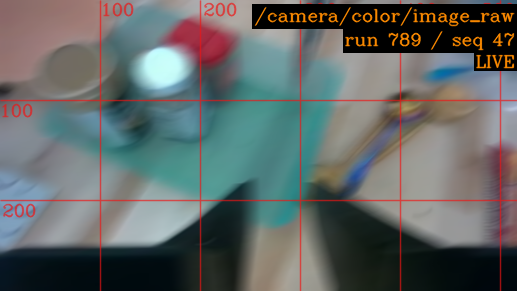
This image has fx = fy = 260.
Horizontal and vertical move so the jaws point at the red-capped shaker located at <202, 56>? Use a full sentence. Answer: The gripper is lined up with the red-capped shaker located at <202, 56> once it moves 6.9 centimetres left and 5.3 centimetres up.
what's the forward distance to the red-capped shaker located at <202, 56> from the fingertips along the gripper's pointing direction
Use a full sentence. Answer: Depth-wise, along the approach, the red-capped shaker located at <202, 56> lies in front of the fingers by 18.1 centimetres.
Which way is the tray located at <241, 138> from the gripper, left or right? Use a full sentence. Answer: For alignment with the tray located at <241, 138>, the direction of travel is left.
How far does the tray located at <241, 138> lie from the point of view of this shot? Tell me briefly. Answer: The depth of the tray located at <241, 138> is 32.0 centimetres.
